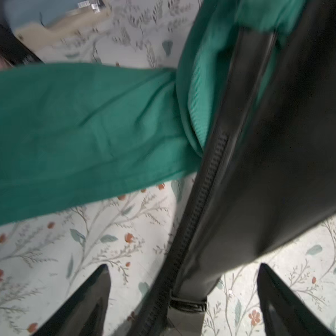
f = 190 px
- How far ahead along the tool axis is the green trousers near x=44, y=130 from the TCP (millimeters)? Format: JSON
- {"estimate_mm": 191}
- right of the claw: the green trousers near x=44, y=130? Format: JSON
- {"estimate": false}
